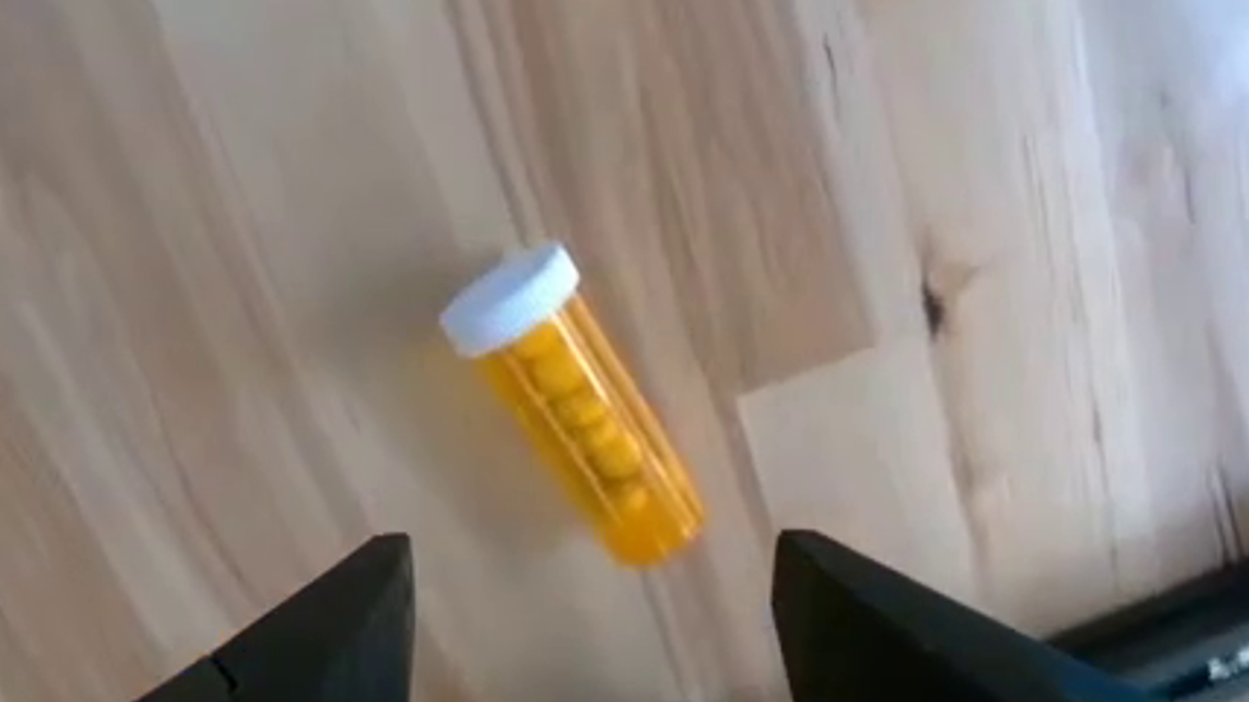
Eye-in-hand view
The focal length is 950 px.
The longest measurement of the orange medicine bottle located at [516, 320] is around 6.8 cm.
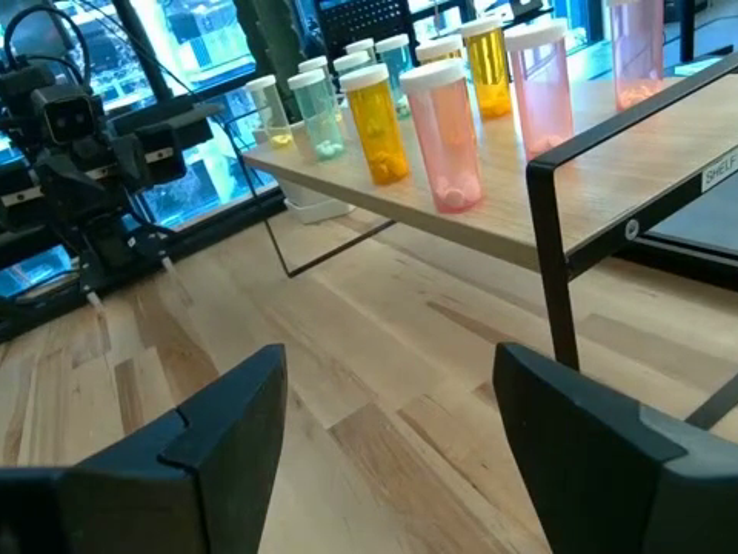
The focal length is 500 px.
The longest measurement of the yellow medicine bottle located at [366, 82] is around 6.1 cm.
